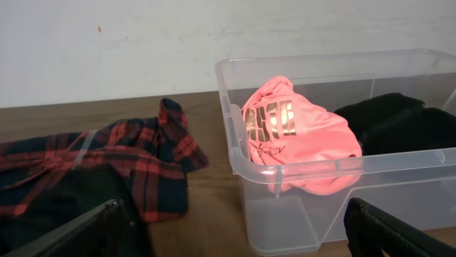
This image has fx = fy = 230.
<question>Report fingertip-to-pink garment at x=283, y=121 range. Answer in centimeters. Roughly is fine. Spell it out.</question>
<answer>twenty-seven centimetres</answer>
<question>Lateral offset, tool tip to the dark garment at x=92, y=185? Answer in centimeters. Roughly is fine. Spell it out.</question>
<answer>fifteen centimetres left</answer>
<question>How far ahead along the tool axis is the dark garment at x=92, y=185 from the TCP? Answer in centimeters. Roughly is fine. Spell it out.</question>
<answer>thirteen centimetres</answer>
